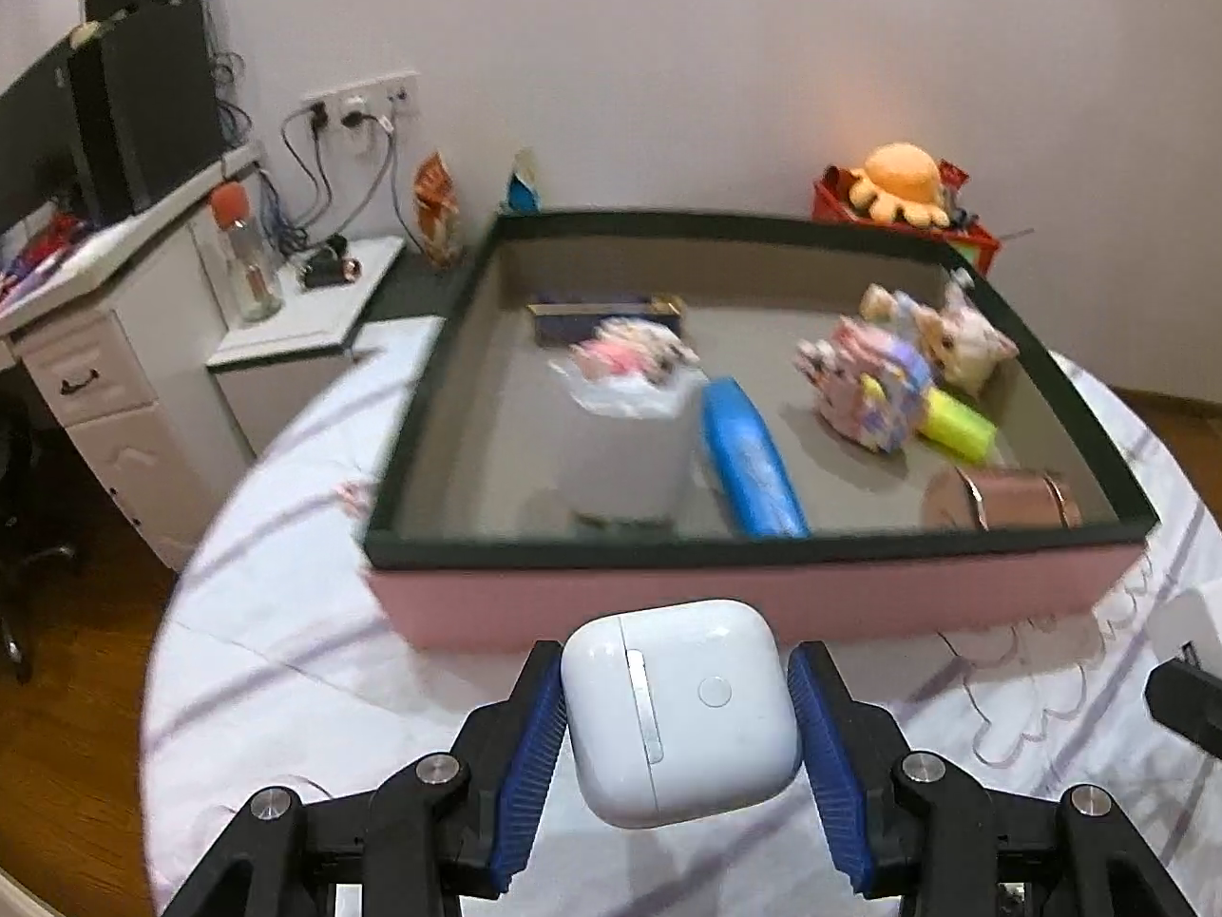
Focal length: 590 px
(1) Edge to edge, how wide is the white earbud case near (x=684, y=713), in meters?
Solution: 0.041 meters
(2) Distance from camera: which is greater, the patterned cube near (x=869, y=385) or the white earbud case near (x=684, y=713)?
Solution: the patterned cube
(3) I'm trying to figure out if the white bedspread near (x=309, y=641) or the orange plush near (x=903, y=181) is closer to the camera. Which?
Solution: the white bedspread
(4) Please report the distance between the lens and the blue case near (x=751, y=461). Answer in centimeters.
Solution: 22.8 centimeters
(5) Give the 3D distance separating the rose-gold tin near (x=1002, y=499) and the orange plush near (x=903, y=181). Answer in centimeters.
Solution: 93.1 centimeters
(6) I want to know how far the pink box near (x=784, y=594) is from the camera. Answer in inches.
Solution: 6.7 inches
